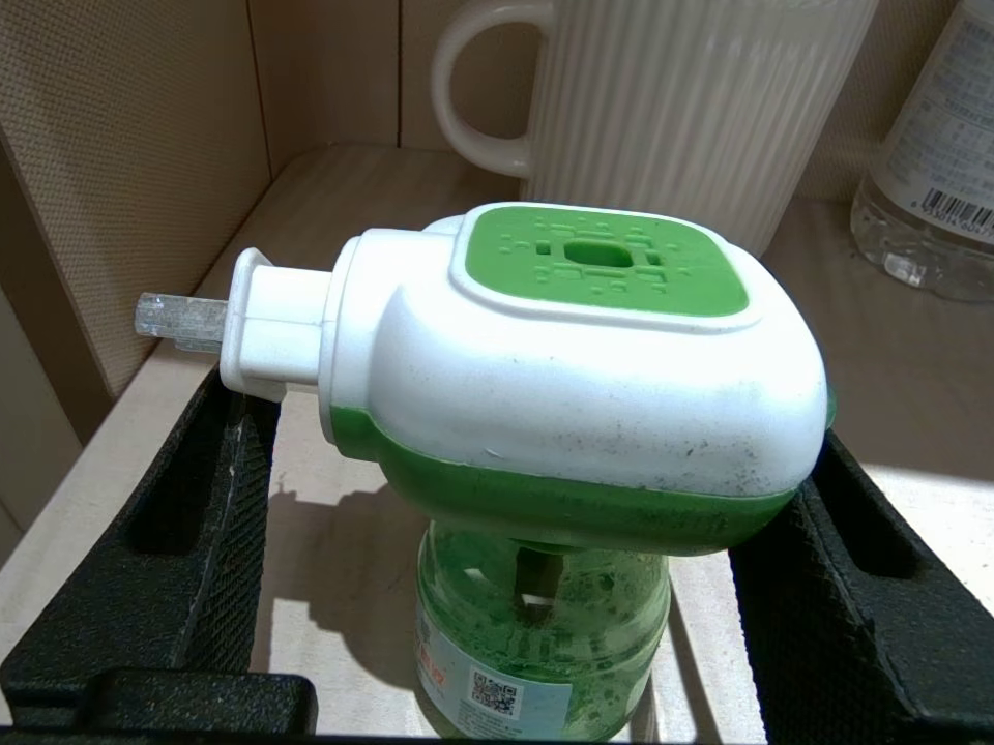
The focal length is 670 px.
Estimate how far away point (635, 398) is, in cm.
6.3
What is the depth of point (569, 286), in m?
0.069
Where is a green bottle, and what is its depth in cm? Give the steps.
Pixel: (541, 631)
Edge pixels: (416, 626), (652, 661)
Size in the image = √((652 - 416)² + (661 - 626)²) = 239 px
Actual size ≈ 3.6 cm
Depth = focal length · actual size / size in the image = 670 · 3.6 / 239 = 10.1 cm
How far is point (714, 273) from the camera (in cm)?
7.4
